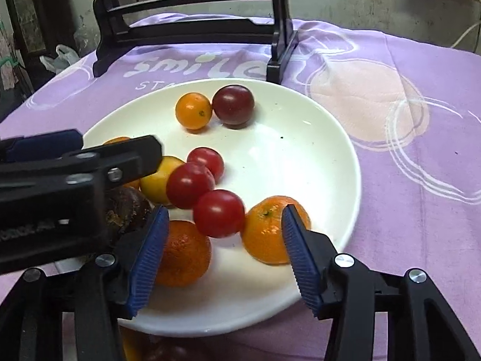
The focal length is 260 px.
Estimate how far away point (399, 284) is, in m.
0.07
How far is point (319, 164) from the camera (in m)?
0.21
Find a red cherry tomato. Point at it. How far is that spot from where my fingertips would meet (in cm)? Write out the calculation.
Where the fingertips would meet: pixel (228, 216), depth ≈ 12.9 cm
Red cherry tomato: pixel (218, 210), depth ≈ 14.9 cm
Ahead = object depth - fingertip depth = 14.9 - 12.9 = 2.0 cm
Right of the fingertips ≈ -0.5 cm
Down from the fingertips ≈ 0.2 cm
Total distance = √(ahead² + right² + down²) = √(2.0² + (-0.5)² + 0.2²) = 2.1 cm
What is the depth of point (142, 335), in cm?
11.8
